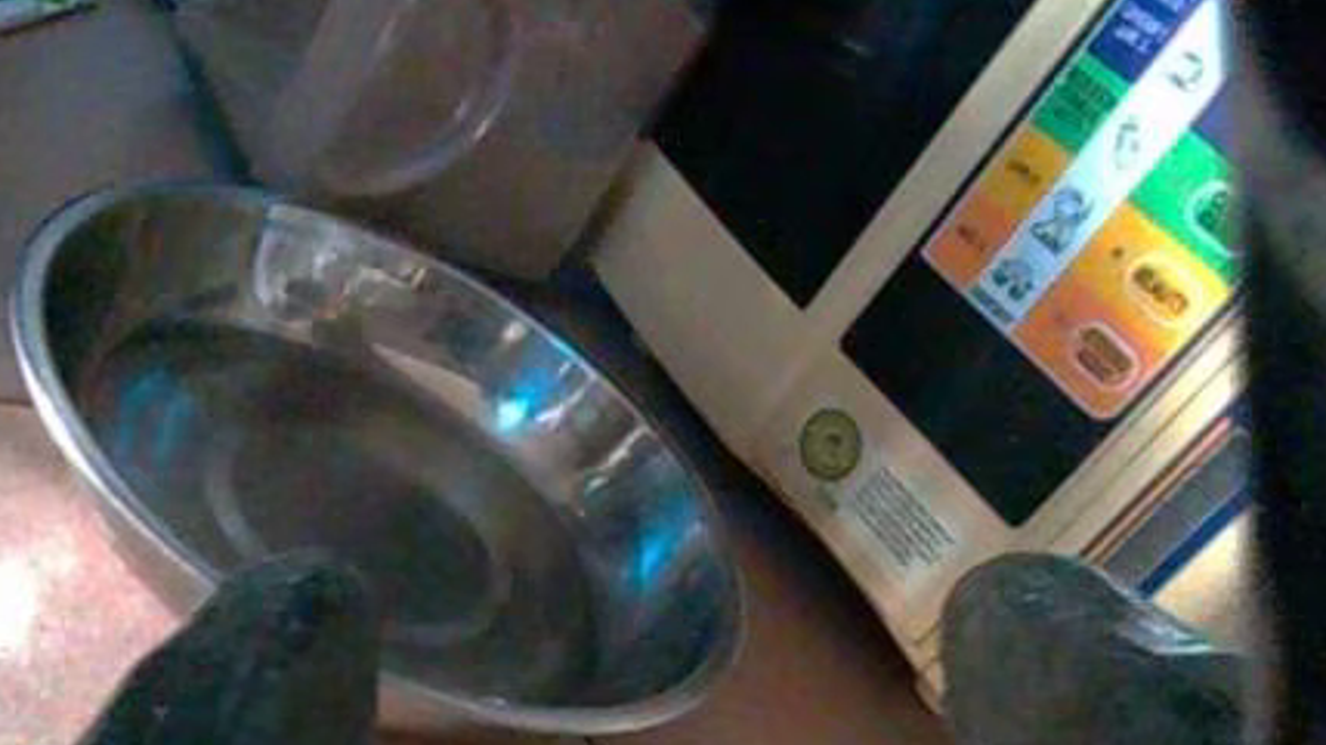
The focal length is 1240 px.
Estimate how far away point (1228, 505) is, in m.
0.267
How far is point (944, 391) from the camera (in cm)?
31.1
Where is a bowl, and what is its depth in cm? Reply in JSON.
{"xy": [378, 455], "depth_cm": 29.5}
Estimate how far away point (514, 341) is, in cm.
32.0
